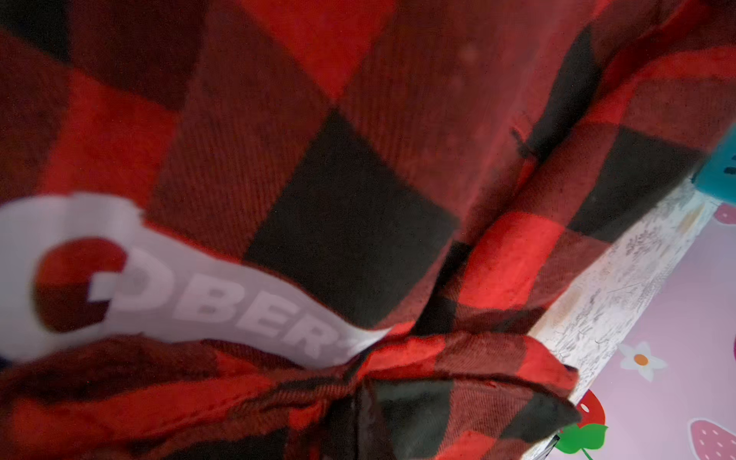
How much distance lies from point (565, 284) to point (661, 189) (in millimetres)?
47

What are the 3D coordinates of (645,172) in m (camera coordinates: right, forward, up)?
(0.109, 0.097, 0.024)

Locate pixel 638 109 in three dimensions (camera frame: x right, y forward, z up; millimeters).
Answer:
(100, 92, 44)

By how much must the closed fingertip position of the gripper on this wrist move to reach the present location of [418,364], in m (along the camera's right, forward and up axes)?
(0.025, 0.008, 0.005)

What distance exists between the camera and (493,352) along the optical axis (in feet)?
0.372

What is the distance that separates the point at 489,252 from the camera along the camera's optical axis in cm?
10.2

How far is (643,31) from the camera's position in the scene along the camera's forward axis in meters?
0.097

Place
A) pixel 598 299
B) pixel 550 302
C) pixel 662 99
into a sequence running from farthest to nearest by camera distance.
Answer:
pixel 598 299 → pixel 550 302 → pixel 662 99

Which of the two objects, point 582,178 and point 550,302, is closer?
point 582,178

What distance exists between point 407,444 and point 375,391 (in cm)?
3.6

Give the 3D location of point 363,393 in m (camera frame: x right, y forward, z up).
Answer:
(0.002, 0.081, -0.045)

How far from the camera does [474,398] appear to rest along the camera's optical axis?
0.113 m

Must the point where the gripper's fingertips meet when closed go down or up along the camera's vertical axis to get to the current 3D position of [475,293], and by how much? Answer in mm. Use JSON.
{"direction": "up", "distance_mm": 30}

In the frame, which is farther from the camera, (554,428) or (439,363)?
(554,428)

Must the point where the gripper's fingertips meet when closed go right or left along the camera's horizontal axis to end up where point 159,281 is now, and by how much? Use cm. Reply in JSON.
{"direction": "left", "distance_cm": 4.3}

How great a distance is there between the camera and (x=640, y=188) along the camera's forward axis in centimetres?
9.9

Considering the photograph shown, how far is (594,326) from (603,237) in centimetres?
28.4

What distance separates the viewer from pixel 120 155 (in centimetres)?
4.7

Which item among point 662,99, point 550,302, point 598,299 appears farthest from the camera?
point 598,299

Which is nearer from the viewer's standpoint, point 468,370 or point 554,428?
point 468,370

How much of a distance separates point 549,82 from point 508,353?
4.09 inches

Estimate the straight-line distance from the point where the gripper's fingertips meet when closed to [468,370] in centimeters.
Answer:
5.2

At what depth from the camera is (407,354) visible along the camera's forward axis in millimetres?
96

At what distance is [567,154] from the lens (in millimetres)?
98

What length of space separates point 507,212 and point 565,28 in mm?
59

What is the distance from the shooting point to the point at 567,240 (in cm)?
10.6
